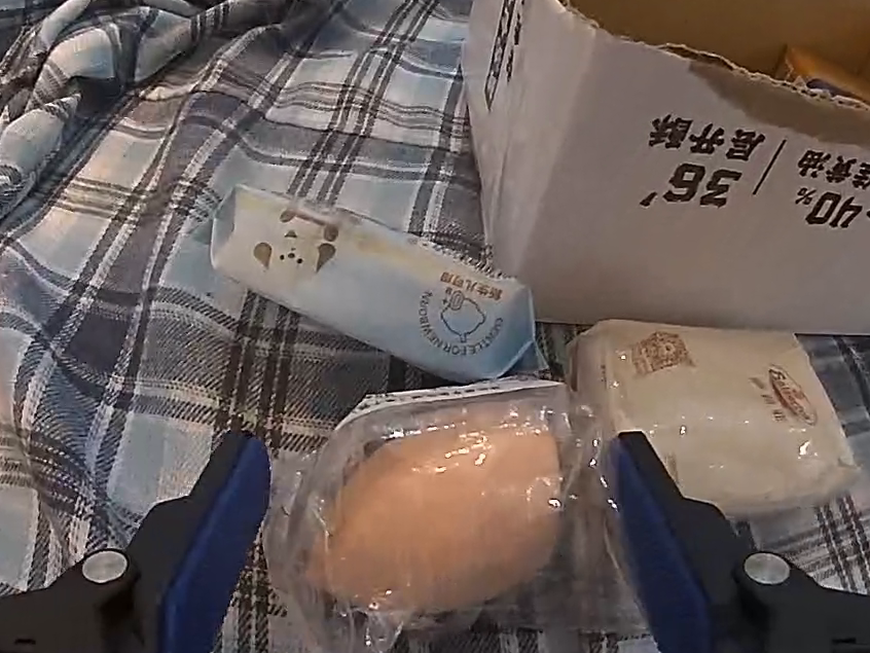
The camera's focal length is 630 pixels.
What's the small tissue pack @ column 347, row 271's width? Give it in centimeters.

2.6 cm.

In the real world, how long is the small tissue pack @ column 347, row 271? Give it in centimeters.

8.2 cm.

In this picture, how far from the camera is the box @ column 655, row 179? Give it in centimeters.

14.1 cm.

